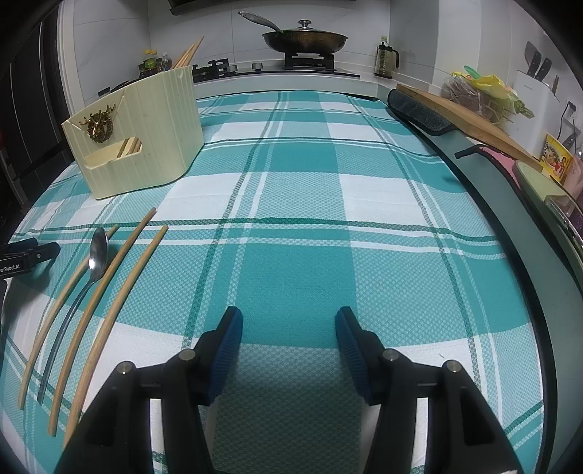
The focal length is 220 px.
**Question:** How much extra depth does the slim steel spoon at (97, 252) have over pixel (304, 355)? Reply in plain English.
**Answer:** The gap is 0.026 m.

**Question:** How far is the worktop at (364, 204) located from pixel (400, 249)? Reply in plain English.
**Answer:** 0.053 m or so.

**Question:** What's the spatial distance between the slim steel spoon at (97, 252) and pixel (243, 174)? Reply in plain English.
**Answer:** Approximately 0.159 m.

